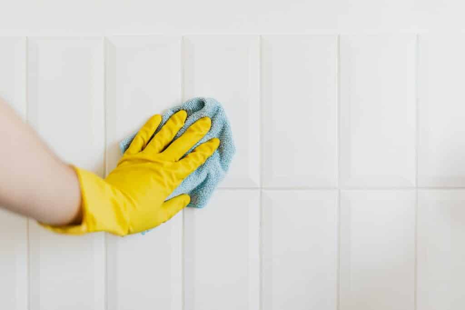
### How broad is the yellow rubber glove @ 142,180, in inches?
3.8 inches

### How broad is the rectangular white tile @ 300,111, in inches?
3.9 inches

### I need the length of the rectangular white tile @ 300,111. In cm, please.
20.1 centimetres

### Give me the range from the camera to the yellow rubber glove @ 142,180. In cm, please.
79.0 centimetres

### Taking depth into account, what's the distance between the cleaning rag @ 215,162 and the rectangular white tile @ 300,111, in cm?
13.5 centimetres

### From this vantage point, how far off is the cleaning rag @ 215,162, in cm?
85.5 centimetres

